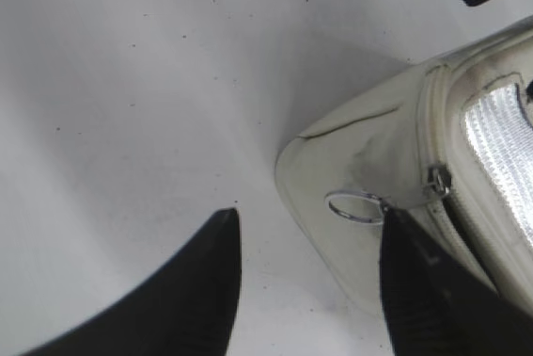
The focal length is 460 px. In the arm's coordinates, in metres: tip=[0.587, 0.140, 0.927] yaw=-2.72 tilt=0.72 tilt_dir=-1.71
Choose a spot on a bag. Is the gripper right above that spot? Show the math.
Bag: at (479, 141)
Where the gripper would land: (187, 236)
Error right in the image ≈ 0.084 m
Error up in the image ≈ 0.039 m
Image right, in the arm's axes = (cos(yaw), sin(yaw)) = (cos(-2.72), sin(-2.72)) = (-0.912, -0.409)
Image up, in the arm's axes = (-sin(yaw), cos(yaw)) = (0.409, -0.912)
Move = error right × image right + error up × image up = 0.084 × (-0.912, -0.409) + 0.039 × (0.409, -0.912) = (-0.061, -0.070) m
Target = tip + move = (0.587, 0.140) + (-0.061, -0.070) = (0.526, 0.070) m
Distance to move = √((-0.061)² + (-0.070)²) = 0.093 m
Lined up (within 0.02 m)? 0.093 ≥ 0.02, so no
